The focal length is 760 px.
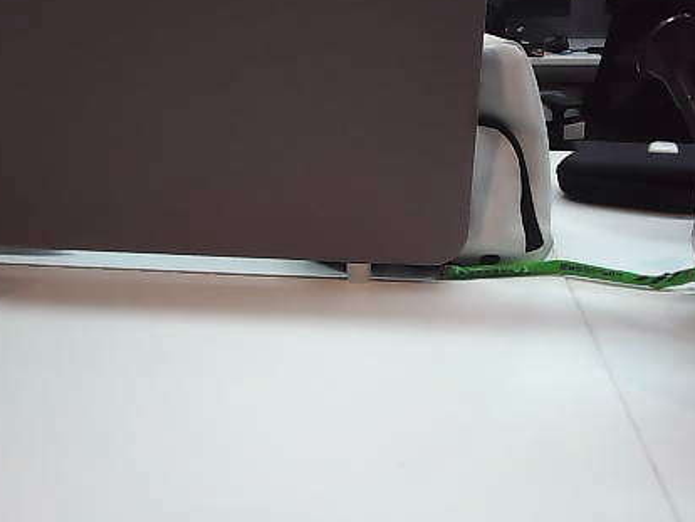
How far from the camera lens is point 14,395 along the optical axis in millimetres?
518

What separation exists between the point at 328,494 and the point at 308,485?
14 mm

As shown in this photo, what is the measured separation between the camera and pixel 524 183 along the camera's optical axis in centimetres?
77.3

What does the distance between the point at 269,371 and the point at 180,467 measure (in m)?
0.130

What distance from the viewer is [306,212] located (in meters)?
0.712

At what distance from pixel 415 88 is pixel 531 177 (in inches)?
7.01

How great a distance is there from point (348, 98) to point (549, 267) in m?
0.267

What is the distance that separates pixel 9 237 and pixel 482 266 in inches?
18.37

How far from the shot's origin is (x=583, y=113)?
3.543 metres

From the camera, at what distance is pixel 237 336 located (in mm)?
614

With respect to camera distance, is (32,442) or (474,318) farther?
(474,318)

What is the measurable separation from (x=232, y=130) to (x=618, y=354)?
379 millimetres

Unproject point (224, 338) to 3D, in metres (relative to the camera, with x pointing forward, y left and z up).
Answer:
(0.610, 0.100, -0.062)

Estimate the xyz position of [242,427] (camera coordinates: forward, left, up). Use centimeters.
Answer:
(48.1, 6.7, -10.6)

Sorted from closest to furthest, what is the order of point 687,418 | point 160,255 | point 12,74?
point 687,418 < point 12,74 < point 160,255

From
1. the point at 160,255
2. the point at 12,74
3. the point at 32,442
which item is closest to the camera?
the point at 32,442

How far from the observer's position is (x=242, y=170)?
70.3 cm

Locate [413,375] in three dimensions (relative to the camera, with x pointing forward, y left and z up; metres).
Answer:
(0.553, -0.048, -0.083)

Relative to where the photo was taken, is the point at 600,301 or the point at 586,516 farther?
the point at 600,301

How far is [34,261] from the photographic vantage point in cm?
79.1

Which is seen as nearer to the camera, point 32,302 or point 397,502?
point 397,502

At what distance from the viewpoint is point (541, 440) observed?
1.539 feet

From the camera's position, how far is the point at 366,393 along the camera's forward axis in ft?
1.719
